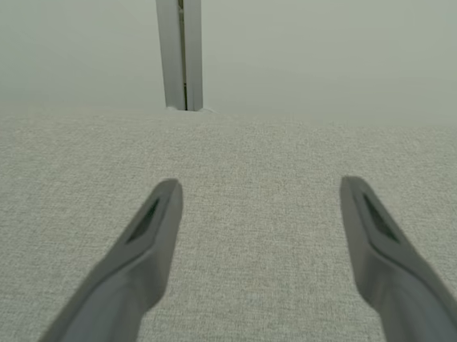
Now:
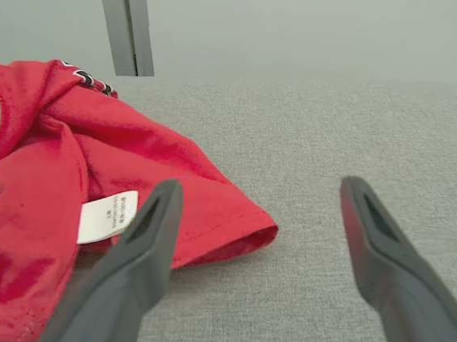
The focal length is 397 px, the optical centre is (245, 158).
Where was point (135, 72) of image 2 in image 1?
[185, 105]
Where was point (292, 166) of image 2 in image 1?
hidden
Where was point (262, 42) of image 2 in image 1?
[313, 77]
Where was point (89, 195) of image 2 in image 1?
hidden
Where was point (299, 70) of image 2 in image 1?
[348, 107]
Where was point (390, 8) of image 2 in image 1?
[448, 48]
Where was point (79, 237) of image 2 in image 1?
hidden
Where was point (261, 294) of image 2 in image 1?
out of view
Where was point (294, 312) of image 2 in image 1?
out of view
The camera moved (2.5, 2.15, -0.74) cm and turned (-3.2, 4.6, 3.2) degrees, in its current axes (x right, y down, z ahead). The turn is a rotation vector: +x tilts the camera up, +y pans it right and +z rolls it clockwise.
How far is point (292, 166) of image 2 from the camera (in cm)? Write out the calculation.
Match in image 1: hidden, so can't triangulate
Estimated depth ~ 30.7 cm
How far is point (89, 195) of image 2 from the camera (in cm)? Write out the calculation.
Match in image 1: hidden, so can't triangulate
Estimated depth ~ 23.8 cm
